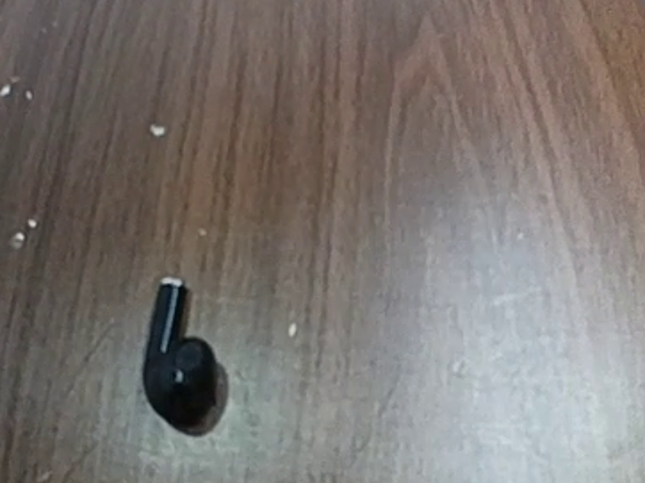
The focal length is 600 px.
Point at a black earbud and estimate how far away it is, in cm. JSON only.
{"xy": [182, 376], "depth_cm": 11.3}
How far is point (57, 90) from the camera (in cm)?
15.8
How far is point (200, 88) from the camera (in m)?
0.154
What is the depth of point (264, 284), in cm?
12.9
